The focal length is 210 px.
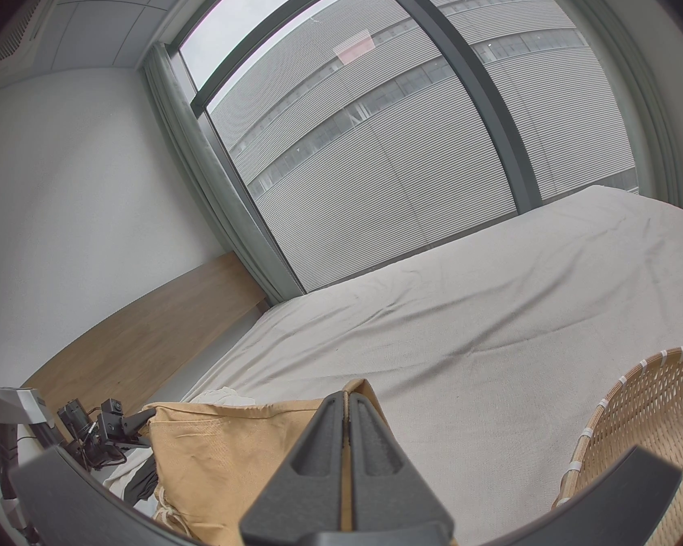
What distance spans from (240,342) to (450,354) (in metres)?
1.037

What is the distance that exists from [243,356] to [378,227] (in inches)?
35.27

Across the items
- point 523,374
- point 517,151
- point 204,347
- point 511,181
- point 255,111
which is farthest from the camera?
point 255,111

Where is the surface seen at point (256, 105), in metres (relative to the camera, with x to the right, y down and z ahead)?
(-0.523, -1.035, 1.040)

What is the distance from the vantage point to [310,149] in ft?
3.431

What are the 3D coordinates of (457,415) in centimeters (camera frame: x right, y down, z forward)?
(15.7, 19.0, 22.4)

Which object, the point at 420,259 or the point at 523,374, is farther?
the point at 420,259

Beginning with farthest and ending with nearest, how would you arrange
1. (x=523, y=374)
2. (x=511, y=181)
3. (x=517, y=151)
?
(x=511, y=181) → (x=517, y=151) → (x=523, y=374)

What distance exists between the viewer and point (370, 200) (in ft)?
3.433

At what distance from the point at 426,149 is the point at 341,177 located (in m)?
0.446

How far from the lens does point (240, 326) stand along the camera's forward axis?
1.203 meters

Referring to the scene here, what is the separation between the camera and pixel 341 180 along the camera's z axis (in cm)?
105.6

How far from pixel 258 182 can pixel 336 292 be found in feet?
2.838

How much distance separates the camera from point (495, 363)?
25.9 cm

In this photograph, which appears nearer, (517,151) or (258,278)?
(517,151)

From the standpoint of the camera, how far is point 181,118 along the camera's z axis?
986 millimetres

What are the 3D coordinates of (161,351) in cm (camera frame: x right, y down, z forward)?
(-83.5, 35.1, 74.5)

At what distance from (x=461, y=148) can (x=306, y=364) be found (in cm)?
109.4

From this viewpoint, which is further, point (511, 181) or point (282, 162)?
point (282, 162)

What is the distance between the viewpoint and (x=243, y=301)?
123.3cm

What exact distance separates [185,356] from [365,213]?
3.808ft

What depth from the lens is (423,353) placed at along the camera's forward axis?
36.7cm

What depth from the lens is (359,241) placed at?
113.8 cm
